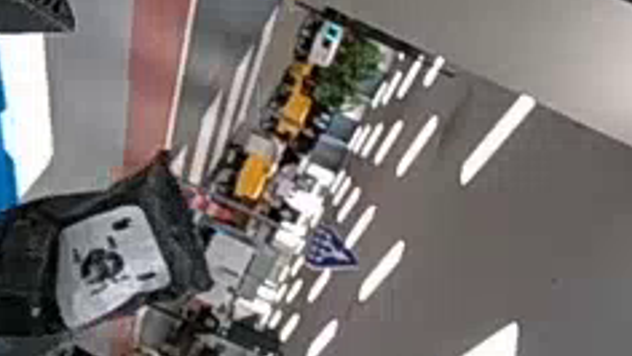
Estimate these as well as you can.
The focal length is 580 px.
Input: is the point at 89,54 more distant from the lens than the point at 459,271
Answer yes or no.
Output: no
Input: What's the z-distance of the point at 210,68 from the camera? I need it in meters. Number only.
Output: 5.29
Input: Could you estimate how far the point at 510,325 is from the camera? I need it in meters. Number only.
Output: 3.51
Input: How far is the point at 459,271 located from the point at 574,49? I need it in meters. Number only.
Output: 2.52
Input: What distance separates the point at 336,119 from the point at 210,68? I need it in meters. Number only.
Output: 5.62
Input: Identify whichever of the point at 574,49 and the point at 336,119 lies farther from the camera.
Output: point at 336,119
Input: what is distance of the point at 593,76 to the camera
I need it in meters. Number only.
Output: 2.53
